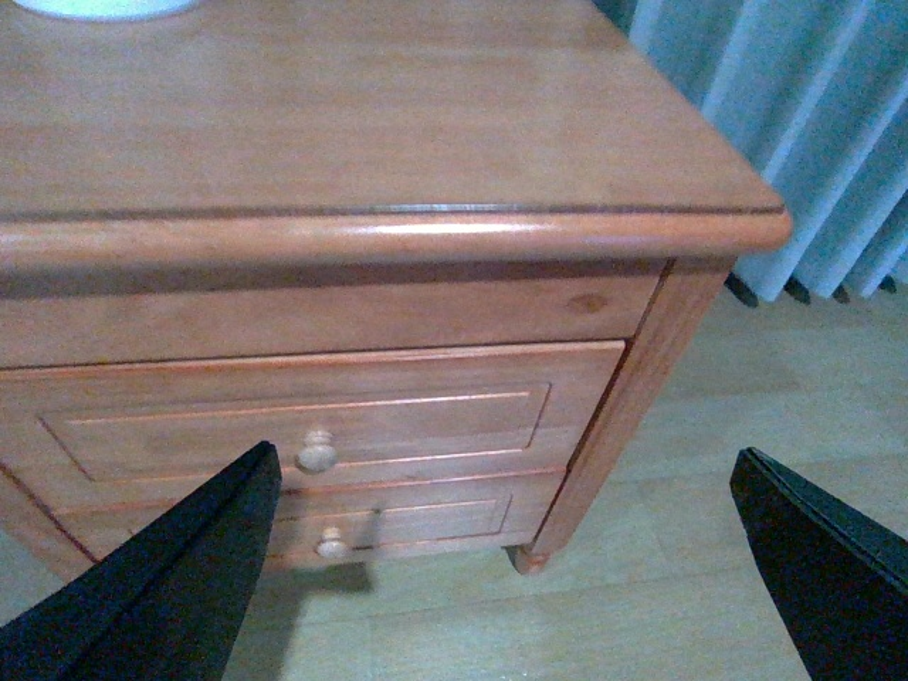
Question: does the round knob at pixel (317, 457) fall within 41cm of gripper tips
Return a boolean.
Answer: true

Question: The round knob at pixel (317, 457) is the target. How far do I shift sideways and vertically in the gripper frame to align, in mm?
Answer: 94mm left / 166mm down

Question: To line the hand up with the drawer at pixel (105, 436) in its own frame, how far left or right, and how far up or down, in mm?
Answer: 206mm left / 133mm down

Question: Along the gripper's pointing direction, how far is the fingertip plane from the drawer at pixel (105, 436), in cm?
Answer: 17cm

